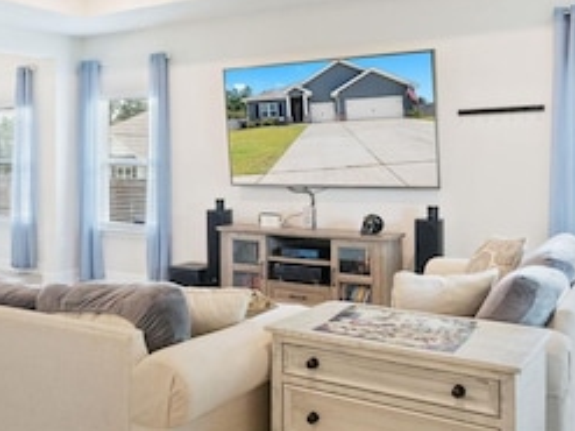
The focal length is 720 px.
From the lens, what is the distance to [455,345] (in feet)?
7.93

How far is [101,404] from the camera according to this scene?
7.85 ft

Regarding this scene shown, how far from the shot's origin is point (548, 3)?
18.2 ft

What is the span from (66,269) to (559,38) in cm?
535

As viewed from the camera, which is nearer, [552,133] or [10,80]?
[552,133]

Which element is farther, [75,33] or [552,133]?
[75,33]

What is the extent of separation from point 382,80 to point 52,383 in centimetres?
432

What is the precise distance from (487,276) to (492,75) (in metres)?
3.01

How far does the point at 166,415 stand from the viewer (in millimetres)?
2282

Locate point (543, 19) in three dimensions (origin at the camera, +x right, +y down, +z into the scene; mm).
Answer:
(1836, -1456, 5577)

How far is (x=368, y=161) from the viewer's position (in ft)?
20.4

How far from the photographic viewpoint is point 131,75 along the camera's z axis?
7.41 metres

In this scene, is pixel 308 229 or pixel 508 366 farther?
pixel 308 229

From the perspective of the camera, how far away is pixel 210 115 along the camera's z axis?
6947 millimetres

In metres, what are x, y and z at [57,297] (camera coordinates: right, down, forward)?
(-0.87, 0.30, 2.59)

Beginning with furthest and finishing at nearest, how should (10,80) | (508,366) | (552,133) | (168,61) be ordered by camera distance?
(10,80), (168,61), (552,133), (508,366)

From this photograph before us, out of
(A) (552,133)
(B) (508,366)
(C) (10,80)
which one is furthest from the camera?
(C) (10,80)

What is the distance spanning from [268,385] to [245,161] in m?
4.09

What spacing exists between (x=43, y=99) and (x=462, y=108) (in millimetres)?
4525

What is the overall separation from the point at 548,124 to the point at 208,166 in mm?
3000

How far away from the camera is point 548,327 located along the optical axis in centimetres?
299

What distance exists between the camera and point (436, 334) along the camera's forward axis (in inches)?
100

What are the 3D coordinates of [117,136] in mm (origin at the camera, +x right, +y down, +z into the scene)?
(-1881, -875, 7622)
